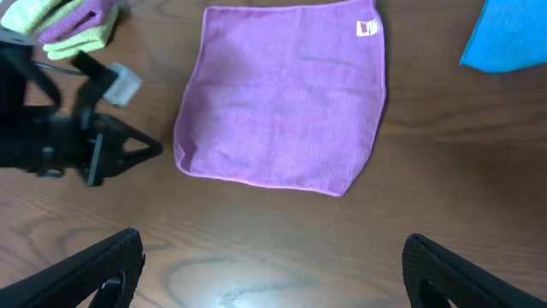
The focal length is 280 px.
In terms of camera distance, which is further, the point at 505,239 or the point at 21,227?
the point at 21,227

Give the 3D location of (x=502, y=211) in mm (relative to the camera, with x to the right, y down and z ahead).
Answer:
(234, 60, 278)

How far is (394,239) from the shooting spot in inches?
11.78

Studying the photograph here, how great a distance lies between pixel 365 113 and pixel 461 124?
4.19 inches

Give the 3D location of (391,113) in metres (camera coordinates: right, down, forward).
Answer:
(0.151, -0.049, 0.345)

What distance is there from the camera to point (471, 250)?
275 mm

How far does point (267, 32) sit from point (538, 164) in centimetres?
38.3

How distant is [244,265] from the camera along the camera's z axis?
33.9 centimetres

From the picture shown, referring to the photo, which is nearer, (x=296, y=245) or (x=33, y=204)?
(x=296, y=245)

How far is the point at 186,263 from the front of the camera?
14.31 inches

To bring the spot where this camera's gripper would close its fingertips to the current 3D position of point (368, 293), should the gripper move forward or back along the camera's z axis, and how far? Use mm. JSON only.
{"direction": "forward", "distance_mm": 195}

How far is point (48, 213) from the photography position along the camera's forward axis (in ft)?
1.539

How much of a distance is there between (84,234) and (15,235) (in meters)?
0.155

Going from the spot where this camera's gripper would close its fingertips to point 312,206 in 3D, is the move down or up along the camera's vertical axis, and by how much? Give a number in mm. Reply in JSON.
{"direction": "down", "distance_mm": 31}

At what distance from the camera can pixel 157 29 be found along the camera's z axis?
53.8 cm

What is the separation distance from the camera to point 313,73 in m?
0.392

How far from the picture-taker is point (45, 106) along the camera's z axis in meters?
0.280

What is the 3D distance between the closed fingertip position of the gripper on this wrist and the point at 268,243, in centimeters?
25.6

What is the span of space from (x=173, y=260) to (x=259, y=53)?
0.327m

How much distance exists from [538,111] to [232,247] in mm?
380

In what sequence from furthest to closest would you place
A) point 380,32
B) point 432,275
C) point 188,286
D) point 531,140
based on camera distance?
point 380,32 > point 188,286 > point 531,140 > point 432,275

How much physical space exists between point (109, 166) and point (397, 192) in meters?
0.330

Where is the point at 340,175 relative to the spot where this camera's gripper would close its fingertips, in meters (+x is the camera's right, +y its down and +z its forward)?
(0.083, -0.007, 0.237)

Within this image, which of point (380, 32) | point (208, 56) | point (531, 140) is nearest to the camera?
point (531, 140)

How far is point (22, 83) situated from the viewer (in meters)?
0.237

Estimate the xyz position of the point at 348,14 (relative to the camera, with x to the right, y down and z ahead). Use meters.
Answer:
(0.114, -0.204, 0.407)

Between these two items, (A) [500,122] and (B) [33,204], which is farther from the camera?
(B) [33,204]
